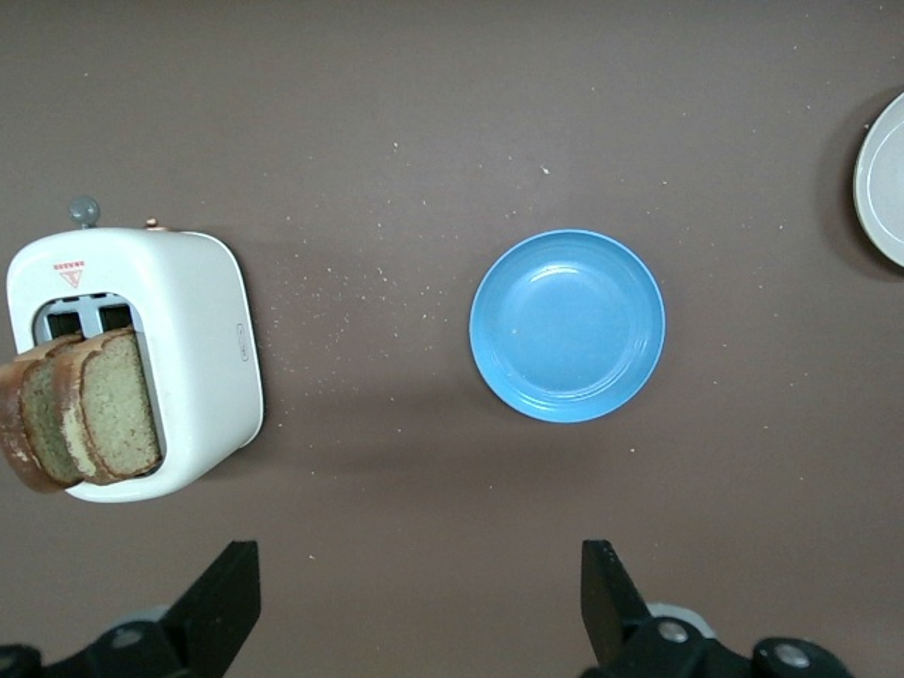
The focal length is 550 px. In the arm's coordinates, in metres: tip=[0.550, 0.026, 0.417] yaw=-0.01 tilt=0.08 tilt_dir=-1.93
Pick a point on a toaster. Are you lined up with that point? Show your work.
Toaster: at (198, 339)
Going straight down, the gripper lands at: (458, 337)
Offset right in the image ≈ -0.213 m
Offset up in the image ≈ 0.022 m
Image right, in the arm's axes = (cos(yaw), sin(yaw)) = (cos(-0.01), sin(-0.01)) = (1.000, -0.010)
Image up, in the arm's axes = (-sin(yaw), cos(yaw)) = (0.010, 1.000)
Move = offset right * image right + offset up * image up = -0.213 * (1.000, -0.010) + 0.022 * (0.010, 1.000) = (-0.213, 0.024) m
Target = tip + move = (0.550, 0.026) + (-0.213, 0.024) = (0.337, 0.050) m
Length of the move = sqrt((-0.213)^2 + 0.024^2) = 0.214 m
Lined up (within 0.02 m)? 0.214 >= 0.02, so no
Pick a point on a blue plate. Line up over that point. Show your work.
Blue plate: at (568, 326)
Going straight down, the gripper lands at: (458, 337)
Offset right in the image ≈ 0.116 m
Offset up in the image ≈ 0.010 m
Image right, in the arm's axes = (cos(yaw), sin(yaw)) = (cos(-0.01), sin(-0.01)) = (1.000, -0.010)
Image up, in the arm's axes = (-sin(yaw), cos(yaw)) = (0.010, 1.000)
Move = offset right * image right + offset up * image up = 0.116 * (1.000, -0.010) + 0.010 * (0.010, 1.000) = (0.116, 0.009) m
Target = tip + move = (0.550, 0.026) + (0.116, 0.009) = (0.666, 0.035) m
Length of the move = sqrt(0.116^2 + 0.009^2) = 0.116 m
Lined up already (within 0.02 m)? 0.116 >= 0.02, so no
